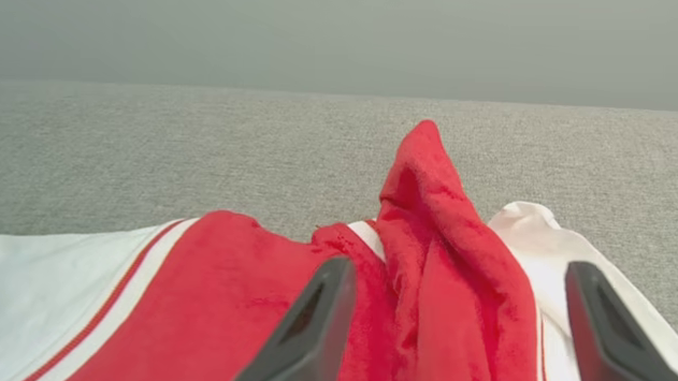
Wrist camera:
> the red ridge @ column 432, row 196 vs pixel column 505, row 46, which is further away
pixel column 505, row 46
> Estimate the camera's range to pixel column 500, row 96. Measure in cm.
roughly 52.8 centimetres
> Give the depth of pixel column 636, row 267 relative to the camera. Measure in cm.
roughly 19.5 centimetres
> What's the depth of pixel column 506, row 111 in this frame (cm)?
roughly 33.4 centimetres
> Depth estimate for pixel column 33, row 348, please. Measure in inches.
roughly 7.4 inches
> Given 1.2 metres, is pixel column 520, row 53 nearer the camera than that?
yes
